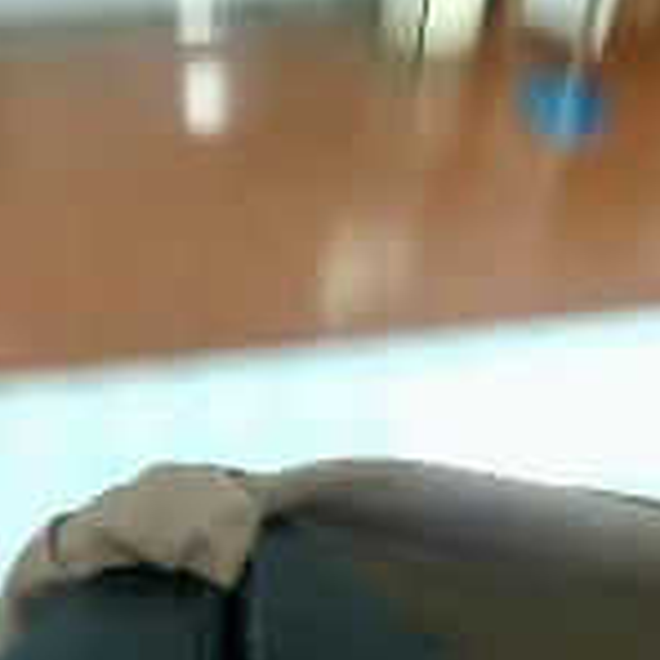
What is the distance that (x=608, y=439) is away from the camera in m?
0.856

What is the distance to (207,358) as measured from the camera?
35.34 inches

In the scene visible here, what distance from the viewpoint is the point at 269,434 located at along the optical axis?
0.829 metres

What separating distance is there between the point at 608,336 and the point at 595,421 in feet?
0.361

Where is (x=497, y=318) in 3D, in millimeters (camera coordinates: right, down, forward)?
(150, -10, 978)

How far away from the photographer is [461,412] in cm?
86.5

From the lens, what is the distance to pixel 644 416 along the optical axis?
34.61 inches

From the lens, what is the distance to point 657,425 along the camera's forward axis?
873mm

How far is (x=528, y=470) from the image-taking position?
2.706ft

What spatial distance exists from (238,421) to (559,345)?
0.292 m

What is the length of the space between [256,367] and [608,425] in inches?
11.27

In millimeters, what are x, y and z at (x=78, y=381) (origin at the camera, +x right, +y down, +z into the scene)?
(-206, 42, 864)

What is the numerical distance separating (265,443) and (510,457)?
188 millimetres

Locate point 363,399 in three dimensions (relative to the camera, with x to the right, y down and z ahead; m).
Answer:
(0.027, 0.056, 0.869)

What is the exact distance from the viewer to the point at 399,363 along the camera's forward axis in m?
0.906

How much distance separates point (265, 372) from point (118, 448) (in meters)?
0.146

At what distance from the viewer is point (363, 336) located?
0.940 meters

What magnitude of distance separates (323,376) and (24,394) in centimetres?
24.4
